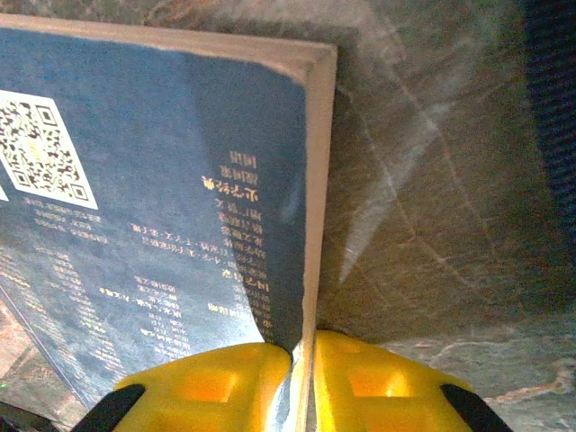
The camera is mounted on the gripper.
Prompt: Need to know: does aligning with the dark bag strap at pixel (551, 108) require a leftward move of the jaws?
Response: no

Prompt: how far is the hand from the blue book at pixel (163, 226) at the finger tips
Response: approx 1.9 inches

